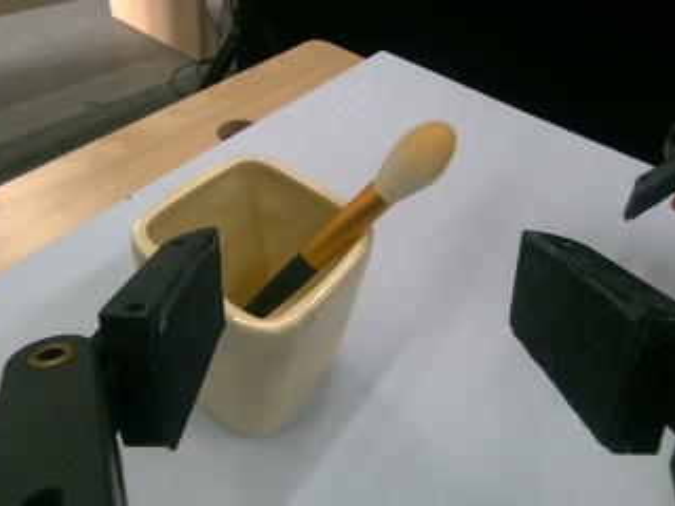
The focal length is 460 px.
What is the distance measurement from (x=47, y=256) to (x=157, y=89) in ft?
5.257

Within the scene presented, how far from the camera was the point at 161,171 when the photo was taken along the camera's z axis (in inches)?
15.84

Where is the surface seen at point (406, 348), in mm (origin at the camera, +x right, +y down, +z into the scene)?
(44, 62, 296)

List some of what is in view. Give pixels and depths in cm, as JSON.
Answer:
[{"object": "brush", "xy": [355, 218], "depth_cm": 19.5}, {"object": "cup", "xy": [266, 323], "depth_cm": 16.2}]

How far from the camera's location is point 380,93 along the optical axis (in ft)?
1.689

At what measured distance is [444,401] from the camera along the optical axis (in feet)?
0.905

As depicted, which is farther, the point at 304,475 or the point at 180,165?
the point at 180,165

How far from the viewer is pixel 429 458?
251mm

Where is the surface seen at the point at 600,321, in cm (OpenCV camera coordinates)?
(4.4, 1.1, 7.8)

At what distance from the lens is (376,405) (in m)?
0.266

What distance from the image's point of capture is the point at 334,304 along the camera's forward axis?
191 mm

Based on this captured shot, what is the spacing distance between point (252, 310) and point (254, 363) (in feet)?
0.193

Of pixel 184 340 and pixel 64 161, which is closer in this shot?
pixel 184 340

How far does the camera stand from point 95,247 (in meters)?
0.308

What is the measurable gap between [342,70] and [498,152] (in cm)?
23.5

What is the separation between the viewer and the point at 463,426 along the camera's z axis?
0.876ft

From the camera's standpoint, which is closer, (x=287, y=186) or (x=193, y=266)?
(x=193, y=266)

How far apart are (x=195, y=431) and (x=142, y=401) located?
7.35 inches
